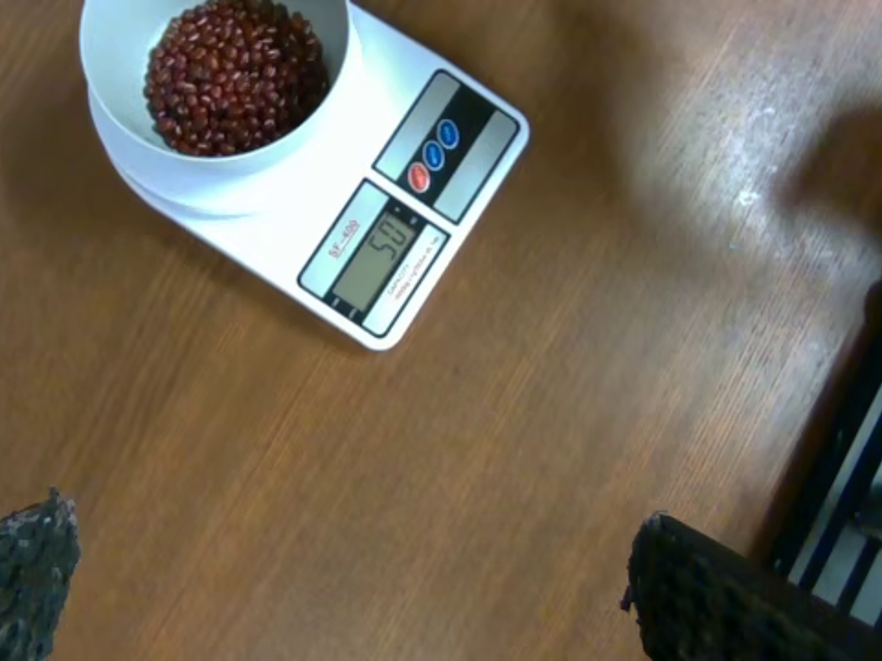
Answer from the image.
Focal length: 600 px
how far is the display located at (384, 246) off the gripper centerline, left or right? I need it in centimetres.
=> 1.2 cm right.
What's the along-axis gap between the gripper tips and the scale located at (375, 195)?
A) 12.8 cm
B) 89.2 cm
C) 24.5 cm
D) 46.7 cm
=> C)
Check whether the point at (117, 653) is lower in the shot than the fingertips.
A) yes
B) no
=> A)
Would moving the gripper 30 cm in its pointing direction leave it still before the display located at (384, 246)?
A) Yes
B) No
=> B)
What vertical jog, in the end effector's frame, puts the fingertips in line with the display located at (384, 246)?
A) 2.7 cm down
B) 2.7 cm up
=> A)
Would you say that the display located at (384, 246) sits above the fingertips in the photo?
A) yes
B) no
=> A)
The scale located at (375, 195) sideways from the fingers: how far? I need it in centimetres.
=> 0.7 cm right.
